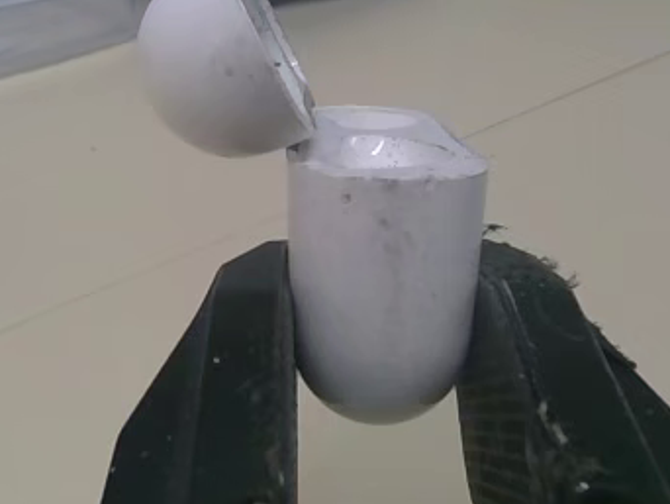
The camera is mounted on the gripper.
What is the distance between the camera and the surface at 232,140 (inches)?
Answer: About 3.0 inches from the camera.
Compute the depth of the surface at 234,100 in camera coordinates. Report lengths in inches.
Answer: I'd estimate 2.8 inches.
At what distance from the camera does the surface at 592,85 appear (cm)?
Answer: 44.7 centimetres or so.
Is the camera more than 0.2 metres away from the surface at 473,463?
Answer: no
